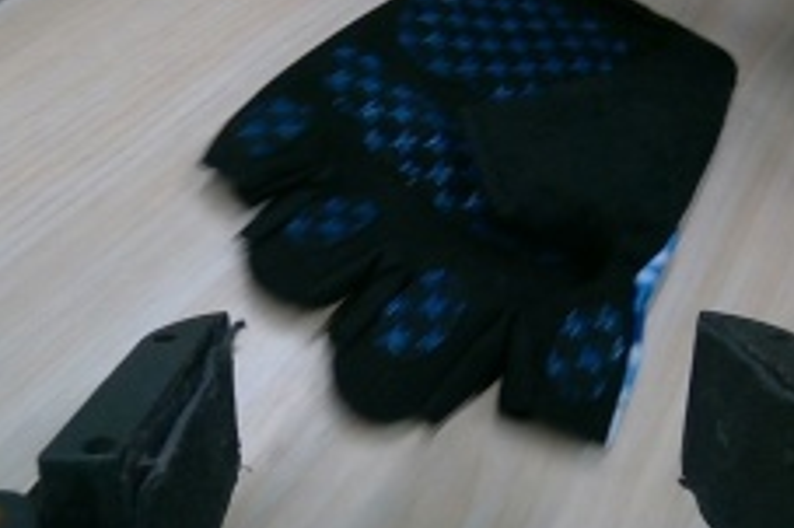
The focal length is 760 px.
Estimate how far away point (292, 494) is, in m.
0.122
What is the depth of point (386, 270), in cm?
13.8
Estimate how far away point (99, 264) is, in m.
0.137
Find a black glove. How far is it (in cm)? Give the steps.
Position in the image: (484, 173)
Edges: (242, 106), (668, 255)
Span in pixels = √((668 − 242)² + (255 − 106)²) = 451 px
True span ≈ 9.0 cm
Distance from the camera = focal length × true span ÷ span in pixels = 760 × 9.0 ÷ 451 = 15.2 cm
